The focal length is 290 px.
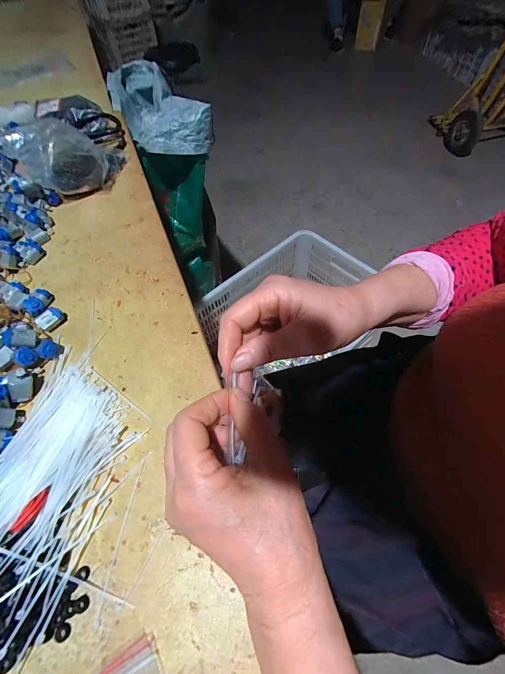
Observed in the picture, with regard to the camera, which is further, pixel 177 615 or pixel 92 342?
pixel 92 342

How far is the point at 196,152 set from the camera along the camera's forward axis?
0.577 metres

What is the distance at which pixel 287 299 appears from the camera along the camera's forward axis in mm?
205

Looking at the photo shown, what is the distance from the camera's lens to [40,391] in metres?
0.298

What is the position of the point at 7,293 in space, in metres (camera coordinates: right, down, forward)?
(-0.303, -0.054, 0.354)

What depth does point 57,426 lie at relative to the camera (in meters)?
0.271

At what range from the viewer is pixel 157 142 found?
1.806 ft

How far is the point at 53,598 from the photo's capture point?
0.210m

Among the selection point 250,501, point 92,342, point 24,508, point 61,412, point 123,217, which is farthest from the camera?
point 123,217

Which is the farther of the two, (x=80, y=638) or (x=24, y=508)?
(x=24, y=508)

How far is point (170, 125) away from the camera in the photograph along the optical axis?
0.541 m

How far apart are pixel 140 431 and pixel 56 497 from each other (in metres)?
0.079

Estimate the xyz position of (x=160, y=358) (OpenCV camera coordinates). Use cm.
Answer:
(-10.1, 2.4, 31.3)

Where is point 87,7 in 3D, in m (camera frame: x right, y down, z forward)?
(-0.844, -1.686, 1.465)

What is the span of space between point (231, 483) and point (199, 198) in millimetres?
647

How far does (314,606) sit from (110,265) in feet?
1.323

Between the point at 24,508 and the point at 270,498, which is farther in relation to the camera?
the point at 24,508

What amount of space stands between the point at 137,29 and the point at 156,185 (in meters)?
1.697

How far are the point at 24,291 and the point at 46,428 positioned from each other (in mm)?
191

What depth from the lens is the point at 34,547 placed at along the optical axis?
0.219m

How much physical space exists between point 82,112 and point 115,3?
1.660 metres

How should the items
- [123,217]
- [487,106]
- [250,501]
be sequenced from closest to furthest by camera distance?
1. [250,501]
2. [123,217]
3. [487,106]

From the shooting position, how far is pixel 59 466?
9.84 inches
